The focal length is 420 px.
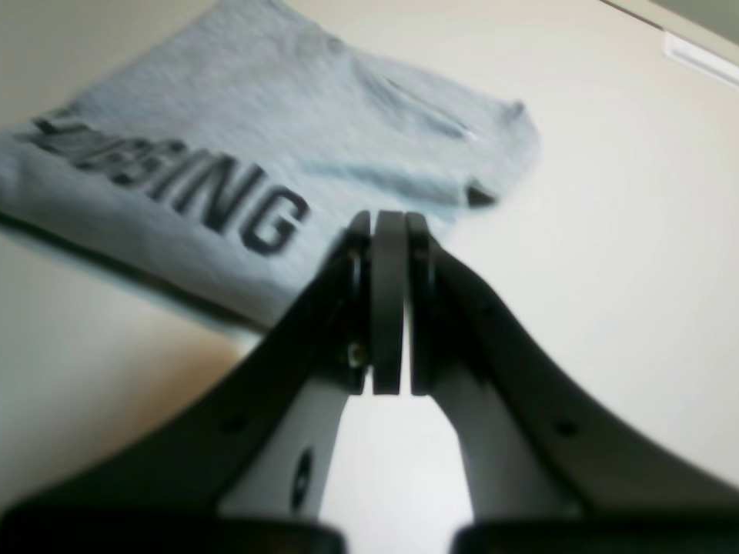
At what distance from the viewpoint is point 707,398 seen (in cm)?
23.8

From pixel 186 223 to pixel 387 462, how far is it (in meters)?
0.14

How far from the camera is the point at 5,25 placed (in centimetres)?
28.8

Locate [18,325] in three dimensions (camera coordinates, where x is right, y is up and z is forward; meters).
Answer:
(-0.150, -0.021, 0.190)

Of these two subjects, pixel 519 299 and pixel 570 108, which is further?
pixel 570 108

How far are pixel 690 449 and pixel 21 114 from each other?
41.9cm

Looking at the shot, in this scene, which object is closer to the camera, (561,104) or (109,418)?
(109,418)

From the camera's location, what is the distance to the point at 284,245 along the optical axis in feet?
0.65

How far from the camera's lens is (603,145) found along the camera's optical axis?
1.188 feet

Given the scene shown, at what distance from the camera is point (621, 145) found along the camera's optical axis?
0.37m

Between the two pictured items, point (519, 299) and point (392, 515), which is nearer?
point (392, 515)

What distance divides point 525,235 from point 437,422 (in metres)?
0.15

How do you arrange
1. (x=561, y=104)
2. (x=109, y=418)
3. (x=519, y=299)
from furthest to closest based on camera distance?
(x=561, y=104)
(x=519, y=299)
(x=109, y=418)

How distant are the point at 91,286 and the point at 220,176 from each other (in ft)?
0.26

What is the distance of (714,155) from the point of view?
1.296ft

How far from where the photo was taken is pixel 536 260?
10.64 inches

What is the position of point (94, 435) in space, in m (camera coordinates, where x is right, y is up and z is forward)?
(-0.108, -0.062, 0.173)

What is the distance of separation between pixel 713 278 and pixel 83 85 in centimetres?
45.4

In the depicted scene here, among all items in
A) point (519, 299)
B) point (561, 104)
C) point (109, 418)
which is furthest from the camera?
point (561, 104)

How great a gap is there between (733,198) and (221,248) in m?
0.44

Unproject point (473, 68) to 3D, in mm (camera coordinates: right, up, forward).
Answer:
(96, 192, 381)

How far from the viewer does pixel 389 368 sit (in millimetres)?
92

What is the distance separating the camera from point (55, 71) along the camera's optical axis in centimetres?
27.5
